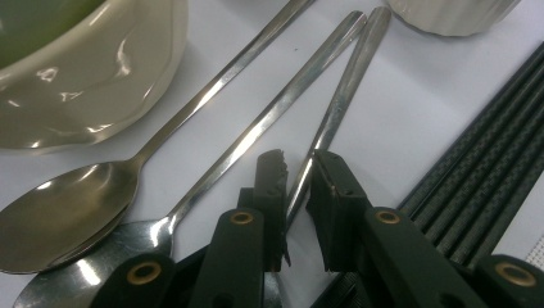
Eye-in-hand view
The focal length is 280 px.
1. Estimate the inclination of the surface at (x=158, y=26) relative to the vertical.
14°
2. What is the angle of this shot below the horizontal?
69°
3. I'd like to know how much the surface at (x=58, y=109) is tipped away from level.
74°
